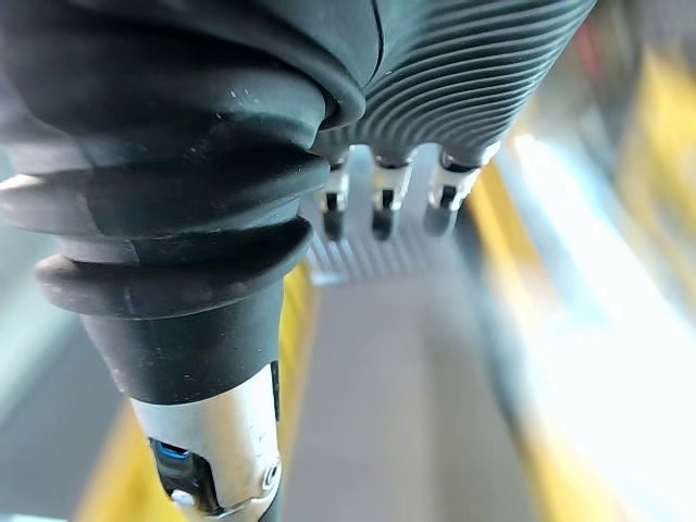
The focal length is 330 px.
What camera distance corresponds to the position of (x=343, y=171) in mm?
131

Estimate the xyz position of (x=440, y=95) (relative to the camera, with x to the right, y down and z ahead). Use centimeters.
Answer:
(2.4, -4.3, 7.9)

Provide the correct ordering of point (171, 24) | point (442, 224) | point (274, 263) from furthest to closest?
1. point (442, 224)
2. point (274, 263)
3. point (171, 24)

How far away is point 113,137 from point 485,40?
0.068 metres

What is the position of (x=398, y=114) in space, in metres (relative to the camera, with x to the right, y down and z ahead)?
(0.016, -0.044, 0.090)

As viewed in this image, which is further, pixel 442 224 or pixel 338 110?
pixel 442 224

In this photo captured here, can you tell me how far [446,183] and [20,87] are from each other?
0.475 ft

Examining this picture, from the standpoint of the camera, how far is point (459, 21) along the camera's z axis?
0.059 m

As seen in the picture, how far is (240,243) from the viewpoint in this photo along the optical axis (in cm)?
6.0

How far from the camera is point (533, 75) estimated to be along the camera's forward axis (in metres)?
0.090

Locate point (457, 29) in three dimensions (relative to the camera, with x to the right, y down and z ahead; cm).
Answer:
(2.2, -4.5, 6.1)

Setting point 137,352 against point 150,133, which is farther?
point 137,352

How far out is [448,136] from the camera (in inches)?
4.12

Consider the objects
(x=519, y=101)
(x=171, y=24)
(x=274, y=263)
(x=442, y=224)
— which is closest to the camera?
(x=171, y=24)

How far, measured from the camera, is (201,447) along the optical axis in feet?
0.275

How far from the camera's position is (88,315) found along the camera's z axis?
6.2 centimetres

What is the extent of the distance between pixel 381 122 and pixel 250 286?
6.3 cm

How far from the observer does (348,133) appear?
0.098 metres

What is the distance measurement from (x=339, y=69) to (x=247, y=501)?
112 millimetres

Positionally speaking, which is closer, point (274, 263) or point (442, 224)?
point (274, 263)

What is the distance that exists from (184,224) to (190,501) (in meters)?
0.086

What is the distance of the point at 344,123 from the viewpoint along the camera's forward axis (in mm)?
73
